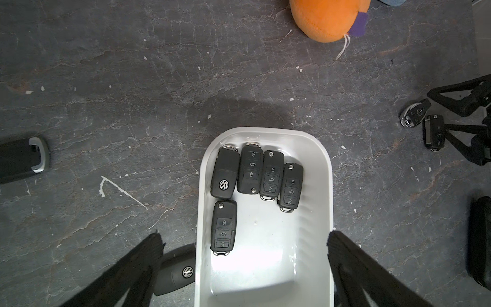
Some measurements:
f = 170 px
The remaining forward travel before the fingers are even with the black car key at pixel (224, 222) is 0.100 meters.
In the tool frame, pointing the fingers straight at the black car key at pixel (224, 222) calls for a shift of 0.028 meters left and 0.099 meters down.
